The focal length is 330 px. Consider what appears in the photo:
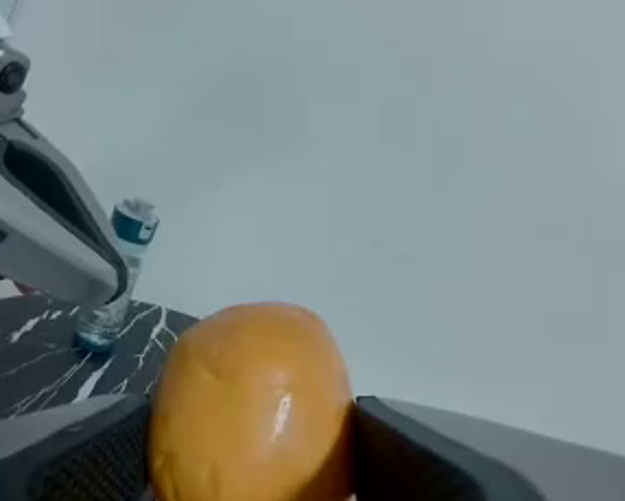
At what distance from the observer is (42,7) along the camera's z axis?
614mm

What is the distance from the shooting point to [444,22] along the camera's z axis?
70.6 centimetres

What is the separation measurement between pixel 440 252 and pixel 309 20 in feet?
2.15

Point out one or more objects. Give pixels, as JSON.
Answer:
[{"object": "plastic water bottle", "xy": [134, 222]}]

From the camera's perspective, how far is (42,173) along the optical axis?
142 mm

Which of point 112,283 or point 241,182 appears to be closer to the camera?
point 112,283

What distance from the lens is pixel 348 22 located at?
2.392 feet

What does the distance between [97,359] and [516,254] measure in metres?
0.89

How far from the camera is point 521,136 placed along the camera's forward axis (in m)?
0.71

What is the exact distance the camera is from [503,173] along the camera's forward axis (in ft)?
2.38

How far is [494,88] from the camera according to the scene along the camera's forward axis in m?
0.71

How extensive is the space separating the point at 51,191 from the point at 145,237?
31.6cm

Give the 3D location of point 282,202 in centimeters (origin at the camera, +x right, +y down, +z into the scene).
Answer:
(-7.0, -11.6, 78.7)

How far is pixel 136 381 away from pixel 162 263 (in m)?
0.40

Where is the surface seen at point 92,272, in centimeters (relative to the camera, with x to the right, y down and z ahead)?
(-10.6, 1.1, 13.7)

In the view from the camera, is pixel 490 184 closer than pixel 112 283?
No

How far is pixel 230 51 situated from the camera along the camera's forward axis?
0.75 m
